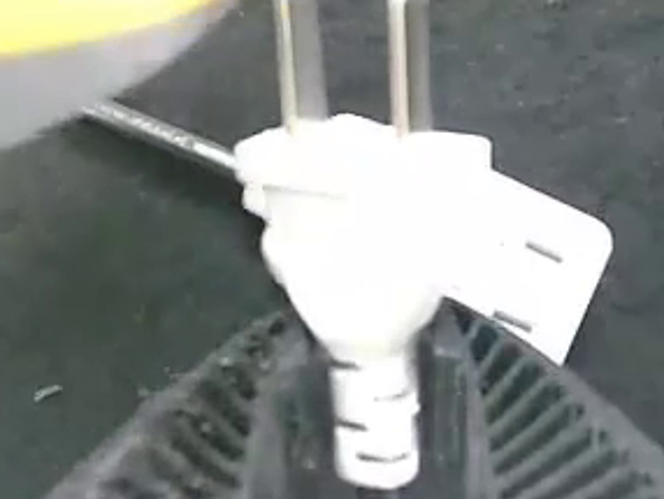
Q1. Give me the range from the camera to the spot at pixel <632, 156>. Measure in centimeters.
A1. The spot at pixel <632, 156> sits about 17.7 centimeters away.

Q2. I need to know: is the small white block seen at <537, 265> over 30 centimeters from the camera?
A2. no

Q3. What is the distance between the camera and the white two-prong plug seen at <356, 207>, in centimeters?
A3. About 11.2 centimeters from the camera.

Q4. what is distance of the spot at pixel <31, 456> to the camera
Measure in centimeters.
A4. The depth is 17.2 centimeters.

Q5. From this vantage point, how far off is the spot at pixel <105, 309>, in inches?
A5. Around 6.9 inches.

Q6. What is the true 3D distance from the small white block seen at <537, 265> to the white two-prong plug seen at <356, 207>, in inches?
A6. ~1.9 inches

